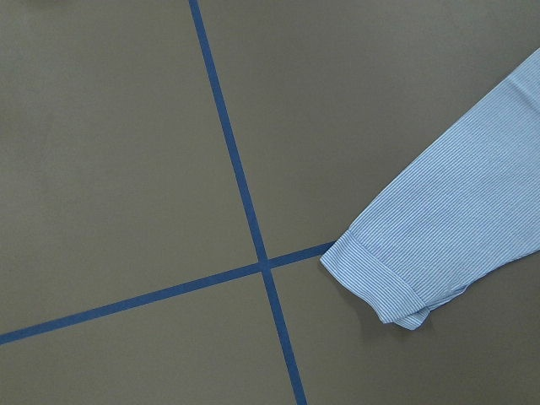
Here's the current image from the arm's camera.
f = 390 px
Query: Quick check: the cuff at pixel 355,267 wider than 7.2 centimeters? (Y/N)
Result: N
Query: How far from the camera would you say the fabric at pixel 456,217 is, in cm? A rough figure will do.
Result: approximately 41 centimeters
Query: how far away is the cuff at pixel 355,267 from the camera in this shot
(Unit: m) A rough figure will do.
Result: approximately 0.40 meters
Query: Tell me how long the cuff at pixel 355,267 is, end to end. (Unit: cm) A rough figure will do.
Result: approximately 10 centimeters
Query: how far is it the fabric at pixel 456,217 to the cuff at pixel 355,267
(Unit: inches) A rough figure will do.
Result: approximately 5 inches
